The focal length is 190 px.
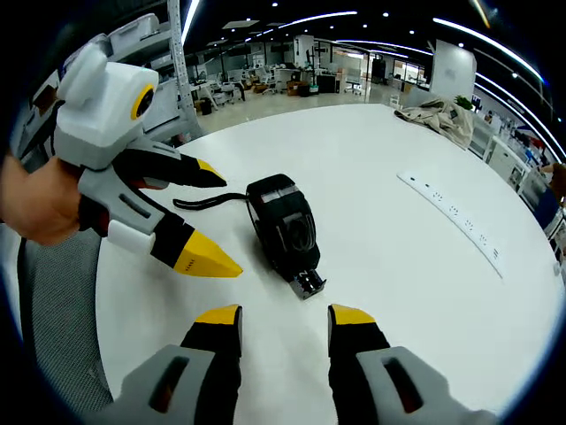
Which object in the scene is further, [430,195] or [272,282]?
[430,195]

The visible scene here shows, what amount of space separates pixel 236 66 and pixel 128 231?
6.27m

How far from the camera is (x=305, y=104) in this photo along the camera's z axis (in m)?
3.16

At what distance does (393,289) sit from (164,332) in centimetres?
25.7

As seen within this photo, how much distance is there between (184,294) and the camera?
0.18 metres

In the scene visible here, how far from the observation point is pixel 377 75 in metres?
4.10

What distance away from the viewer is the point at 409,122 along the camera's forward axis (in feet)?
1.86

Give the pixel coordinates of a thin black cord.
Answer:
(199, 204)

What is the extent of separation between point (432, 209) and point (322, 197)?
197mm

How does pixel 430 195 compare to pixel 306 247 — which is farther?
pixel 430 195

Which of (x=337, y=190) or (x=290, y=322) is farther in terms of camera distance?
(x=337, y=190)

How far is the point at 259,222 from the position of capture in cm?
16.7

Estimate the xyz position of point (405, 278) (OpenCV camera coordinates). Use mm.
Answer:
(137, 69, 177)

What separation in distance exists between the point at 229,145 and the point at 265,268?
339 millimetres

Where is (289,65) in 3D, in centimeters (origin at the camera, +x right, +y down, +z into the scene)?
(8.4, -424.9, 389.4)

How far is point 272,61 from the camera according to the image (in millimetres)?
4269

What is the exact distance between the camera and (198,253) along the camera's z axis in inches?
4.16

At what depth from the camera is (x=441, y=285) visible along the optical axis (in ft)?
0.53
